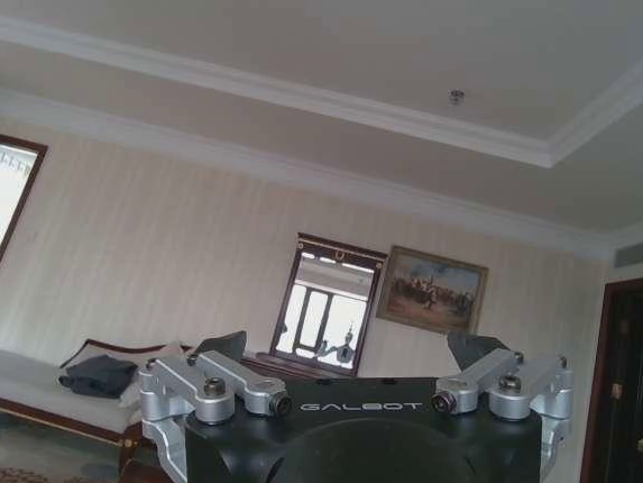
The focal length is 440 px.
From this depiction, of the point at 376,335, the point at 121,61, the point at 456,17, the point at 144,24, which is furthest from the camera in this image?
the point at 376,335

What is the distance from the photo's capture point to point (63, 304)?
3.52 metres

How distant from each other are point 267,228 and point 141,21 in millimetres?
1732

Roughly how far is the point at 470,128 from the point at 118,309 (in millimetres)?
2932

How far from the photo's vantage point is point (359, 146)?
122.88 inches

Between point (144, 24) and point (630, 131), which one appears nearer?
point (630, 131)

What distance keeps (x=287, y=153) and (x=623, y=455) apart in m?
3.34

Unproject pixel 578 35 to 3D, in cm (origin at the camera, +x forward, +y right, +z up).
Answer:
(183.9, 108.3, 86.8)

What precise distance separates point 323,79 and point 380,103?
39.1 centimetres

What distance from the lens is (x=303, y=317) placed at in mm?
3472

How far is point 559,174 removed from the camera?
9.249ft

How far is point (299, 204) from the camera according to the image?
3.70m

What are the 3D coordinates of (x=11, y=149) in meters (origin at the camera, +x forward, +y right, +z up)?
(3.827, -2.691, 0.795)

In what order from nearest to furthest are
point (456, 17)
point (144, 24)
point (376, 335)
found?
point (456, 17) < point (144, 24) < point (376, 335)

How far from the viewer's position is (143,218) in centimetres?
366.3

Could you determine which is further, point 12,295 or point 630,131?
point 12,295

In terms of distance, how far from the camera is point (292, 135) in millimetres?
3226

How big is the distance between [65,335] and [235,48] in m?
2.56

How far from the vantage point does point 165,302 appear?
3.53 metres

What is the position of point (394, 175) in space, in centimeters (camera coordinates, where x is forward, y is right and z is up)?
(349.3, 57.6, 51.7)

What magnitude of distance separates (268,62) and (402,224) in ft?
5.65

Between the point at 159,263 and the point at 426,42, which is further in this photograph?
the point at 159,263

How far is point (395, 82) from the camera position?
8.157 ft
